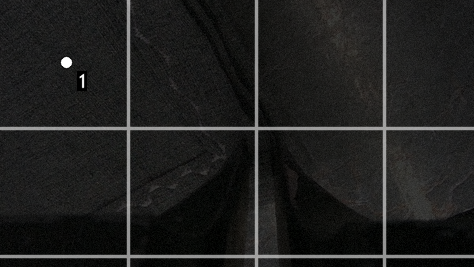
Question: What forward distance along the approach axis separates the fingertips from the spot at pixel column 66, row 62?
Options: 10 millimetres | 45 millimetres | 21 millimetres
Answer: 21 millimetres

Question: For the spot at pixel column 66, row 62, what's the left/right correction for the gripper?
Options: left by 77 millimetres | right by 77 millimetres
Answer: left by 77 millimetres

